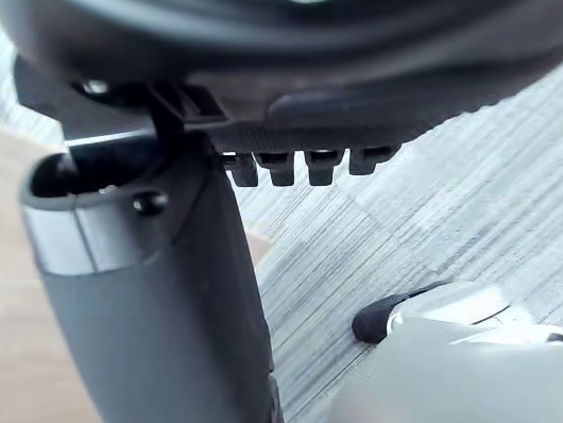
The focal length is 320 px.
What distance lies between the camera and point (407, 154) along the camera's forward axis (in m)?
0.639

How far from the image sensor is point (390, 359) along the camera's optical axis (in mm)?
212

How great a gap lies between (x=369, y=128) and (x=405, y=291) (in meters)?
0.568

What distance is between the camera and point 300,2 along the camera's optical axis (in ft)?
0.137

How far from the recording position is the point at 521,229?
0.522 metres

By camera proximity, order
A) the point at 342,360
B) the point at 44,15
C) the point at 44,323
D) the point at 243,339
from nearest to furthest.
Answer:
the point at 44,15
the point at 243,339
the point at 44,323
the point at 342,360

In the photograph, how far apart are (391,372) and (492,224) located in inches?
17.86

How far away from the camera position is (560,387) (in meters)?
0.134

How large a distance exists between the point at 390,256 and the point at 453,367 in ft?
1.436

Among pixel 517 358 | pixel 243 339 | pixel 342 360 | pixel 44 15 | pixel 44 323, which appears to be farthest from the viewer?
pixel 342 360

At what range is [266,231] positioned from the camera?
73.7cm

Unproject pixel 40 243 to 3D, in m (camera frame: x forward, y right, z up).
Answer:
(0.045, -0.034, -0.005)

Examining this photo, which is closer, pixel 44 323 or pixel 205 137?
pixel 205 137

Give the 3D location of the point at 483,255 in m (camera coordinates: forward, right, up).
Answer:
(0.534, 0.341, -0.075)

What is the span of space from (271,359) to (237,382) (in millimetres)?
32

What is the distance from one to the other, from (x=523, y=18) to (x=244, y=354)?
7.1 centimetres

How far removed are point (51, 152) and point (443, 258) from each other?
576 mm

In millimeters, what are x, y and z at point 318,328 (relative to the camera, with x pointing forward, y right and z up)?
(621, 73, -233)

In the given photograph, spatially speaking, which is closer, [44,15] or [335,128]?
[44,15]

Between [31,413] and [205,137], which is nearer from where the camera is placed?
[205,137]

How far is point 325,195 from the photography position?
0.695m

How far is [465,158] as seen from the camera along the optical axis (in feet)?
1.932

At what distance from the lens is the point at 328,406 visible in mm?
573
